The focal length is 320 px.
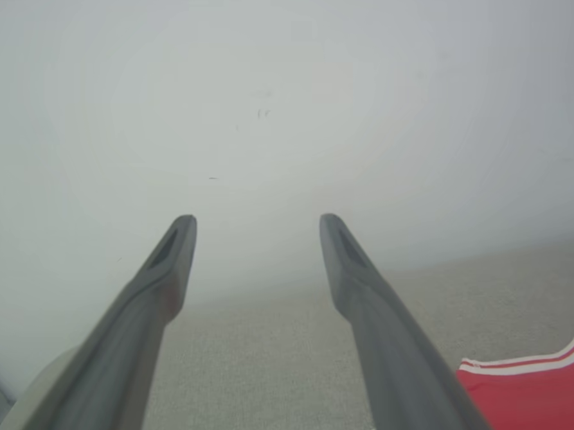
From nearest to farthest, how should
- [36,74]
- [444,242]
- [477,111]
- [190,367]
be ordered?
[190,367] → [36,74] → [477,111] → [444,242]

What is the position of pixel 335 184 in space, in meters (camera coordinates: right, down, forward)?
(0.087, -0.055, 0.567)

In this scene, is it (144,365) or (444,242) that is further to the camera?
(444,242)

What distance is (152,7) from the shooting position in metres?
0.442

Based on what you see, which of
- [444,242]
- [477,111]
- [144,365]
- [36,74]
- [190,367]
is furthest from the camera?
[444,242]

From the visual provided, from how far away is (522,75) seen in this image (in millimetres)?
526

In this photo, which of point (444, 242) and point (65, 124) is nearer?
point (65, 124)

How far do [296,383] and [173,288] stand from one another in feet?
0.934

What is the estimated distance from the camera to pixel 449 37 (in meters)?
0.493

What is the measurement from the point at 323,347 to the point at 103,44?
53.2cm

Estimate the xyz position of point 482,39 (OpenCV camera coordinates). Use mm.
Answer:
(315, -283, 499)

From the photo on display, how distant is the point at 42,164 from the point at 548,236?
0.971 m

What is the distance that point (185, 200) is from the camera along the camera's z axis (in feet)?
1.824

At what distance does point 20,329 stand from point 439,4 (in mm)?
996

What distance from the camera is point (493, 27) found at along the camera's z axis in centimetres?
49.4

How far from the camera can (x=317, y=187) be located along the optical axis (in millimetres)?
566

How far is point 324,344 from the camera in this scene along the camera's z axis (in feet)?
1.203

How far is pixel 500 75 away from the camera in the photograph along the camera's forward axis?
1.717 ft

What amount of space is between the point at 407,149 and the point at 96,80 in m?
0.528

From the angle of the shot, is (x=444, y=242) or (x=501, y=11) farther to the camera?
(x=444, y=242)

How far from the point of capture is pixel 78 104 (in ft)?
1.578

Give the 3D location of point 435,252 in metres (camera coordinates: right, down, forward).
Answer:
(0.294, 0.074, 0.640)

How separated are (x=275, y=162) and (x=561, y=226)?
59.5cm
